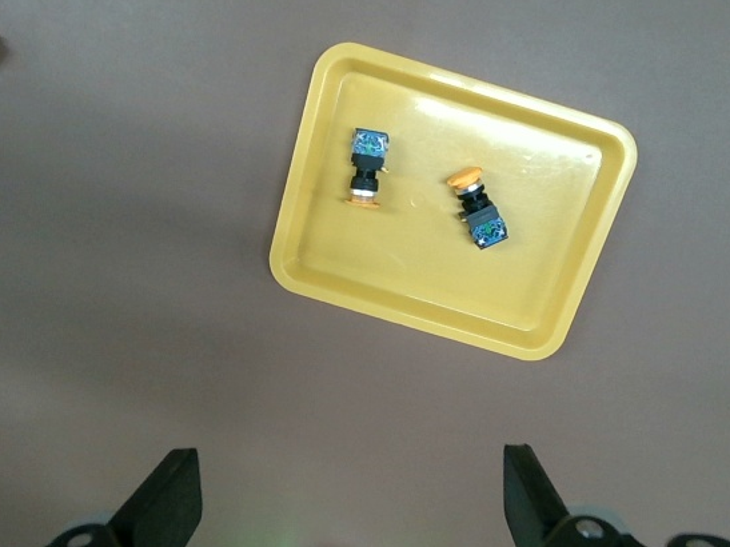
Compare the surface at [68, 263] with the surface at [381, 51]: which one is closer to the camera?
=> the surface at [381, 51]
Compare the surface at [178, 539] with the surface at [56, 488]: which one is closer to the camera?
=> the surface at [178, 539]
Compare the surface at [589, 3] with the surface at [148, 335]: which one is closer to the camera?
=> the surface at [589, 3]
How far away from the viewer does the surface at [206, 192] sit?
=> roughly 579 mm
